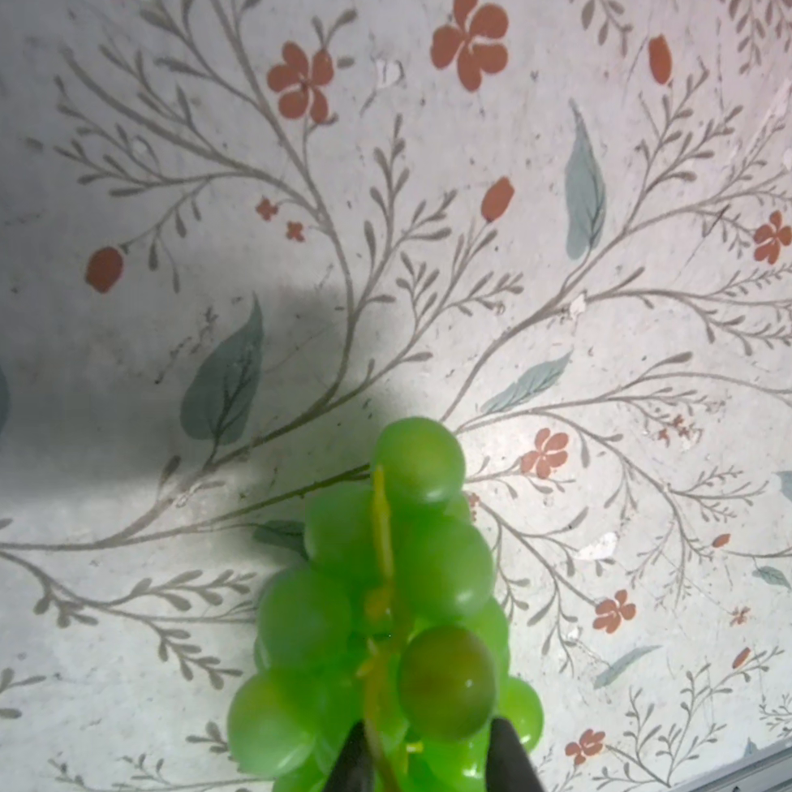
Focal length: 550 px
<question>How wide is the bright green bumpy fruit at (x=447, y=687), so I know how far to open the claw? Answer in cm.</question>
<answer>Maybe 1.6 centimetres.</answer>
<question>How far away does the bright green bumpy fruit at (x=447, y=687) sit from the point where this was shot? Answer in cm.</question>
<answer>Somewhere near 8.4 centimetres.</answer>
